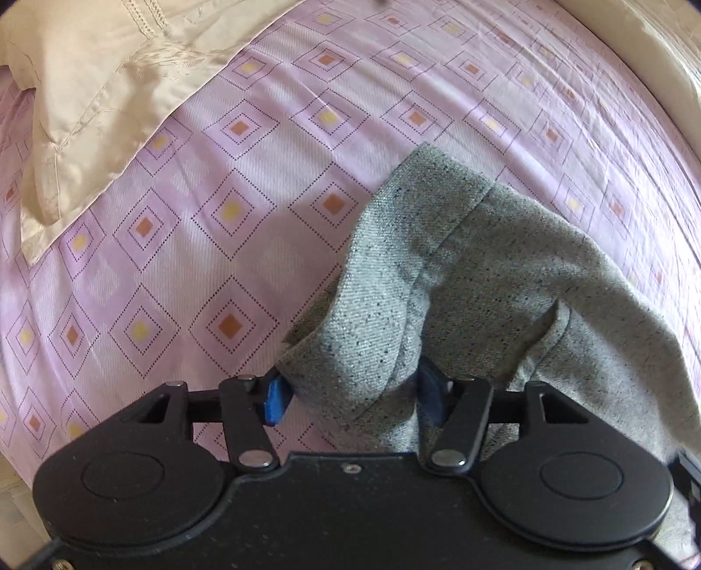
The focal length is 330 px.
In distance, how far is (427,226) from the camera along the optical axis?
0.133m

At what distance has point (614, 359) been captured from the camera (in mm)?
139

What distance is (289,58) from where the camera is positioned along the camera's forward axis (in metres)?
0.193

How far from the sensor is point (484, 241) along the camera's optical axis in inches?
5.28

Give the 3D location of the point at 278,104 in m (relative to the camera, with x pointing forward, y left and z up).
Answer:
(0.184, 0.048, 0.119)

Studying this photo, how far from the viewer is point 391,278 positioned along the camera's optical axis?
12.6 centimetres

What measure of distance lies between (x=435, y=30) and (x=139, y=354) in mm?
332

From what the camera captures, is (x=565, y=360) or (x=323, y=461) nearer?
(x=323, y=461)

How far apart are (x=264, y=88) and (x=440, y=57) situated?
0.460 feet

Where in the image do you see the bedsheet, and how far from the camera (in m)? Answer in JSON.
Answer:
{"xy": [227, 209], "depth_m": 0.168}

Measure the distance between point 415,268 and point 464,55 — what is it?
0.213 meters

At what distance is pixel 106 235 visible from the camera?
6.23 inches

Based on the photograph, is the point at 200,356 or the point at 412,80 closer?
the point at 200,356

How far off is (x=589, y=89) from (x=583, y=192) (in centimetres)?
16.0

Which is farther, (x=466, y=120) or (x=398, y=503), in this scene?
(x=466, y=120)

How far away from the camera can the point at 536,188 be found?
0.627ft

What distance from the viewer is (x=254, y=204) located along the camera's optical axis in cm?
17.0

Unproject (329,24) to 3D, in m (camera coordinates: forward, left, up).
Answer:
(0.203, 0.020, 0.218)
